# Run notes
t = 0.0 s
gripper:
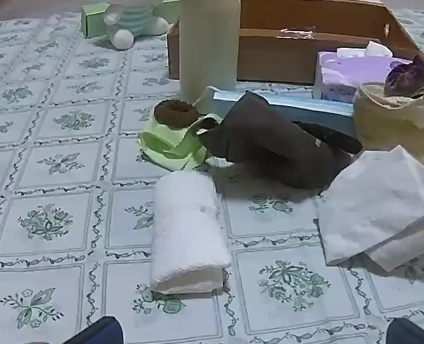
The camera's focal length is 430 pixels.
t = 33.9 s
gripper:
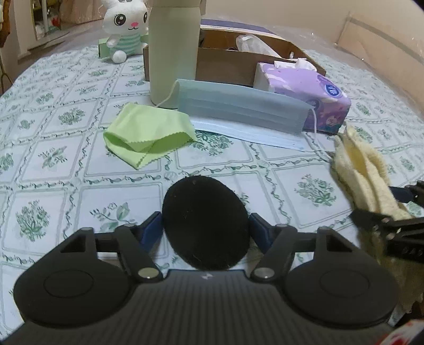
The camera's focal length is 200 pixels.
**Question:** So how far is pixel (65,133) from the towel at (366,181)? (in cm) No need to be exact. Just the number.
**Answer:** 38

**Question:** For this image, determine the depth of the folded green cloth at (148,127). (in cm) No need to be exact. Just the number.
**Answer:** 21

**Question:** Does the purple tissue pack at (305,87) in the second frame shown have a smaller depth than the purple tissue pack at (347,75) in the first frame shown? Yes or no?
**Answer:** yes

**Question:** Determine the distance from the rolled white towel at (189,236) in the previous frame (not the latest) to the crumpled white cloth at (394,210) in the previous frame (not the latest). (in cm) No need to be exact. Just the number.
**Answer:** 16

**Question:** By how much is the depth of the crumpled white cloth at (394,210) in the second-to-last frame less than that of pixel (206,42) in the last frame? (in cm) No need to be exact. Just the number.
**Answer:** 14

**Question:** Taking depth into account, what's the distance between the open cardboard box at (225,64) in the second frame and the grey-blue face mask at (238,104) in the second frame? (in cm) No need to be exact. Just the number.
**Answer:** 11

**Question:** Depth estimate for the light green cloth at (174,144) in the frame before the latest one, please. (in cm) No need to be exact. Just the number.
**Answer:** 43

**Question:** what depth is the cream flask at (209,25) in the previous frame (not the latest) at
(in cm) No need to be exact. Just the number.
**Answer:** 44

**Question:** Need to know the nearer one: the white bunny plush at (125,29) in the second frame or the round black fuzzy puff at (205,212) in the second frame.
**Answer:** round black fuzzy puff

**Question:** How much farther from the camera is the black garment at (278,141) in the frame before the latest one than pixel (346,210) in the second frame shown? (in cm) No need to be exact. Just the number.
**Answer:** 18

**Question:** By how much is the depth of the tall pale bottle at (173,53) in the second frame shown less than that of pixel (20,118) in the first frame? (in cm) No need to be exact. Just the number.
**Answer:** 29

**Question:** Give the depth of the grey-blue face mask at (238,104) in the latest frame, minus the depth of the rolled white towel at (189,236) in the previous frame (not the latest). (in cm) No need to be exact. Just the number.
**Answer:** -7

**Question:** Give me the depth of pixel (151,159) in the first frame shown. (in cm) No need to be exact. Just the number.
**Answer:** 43

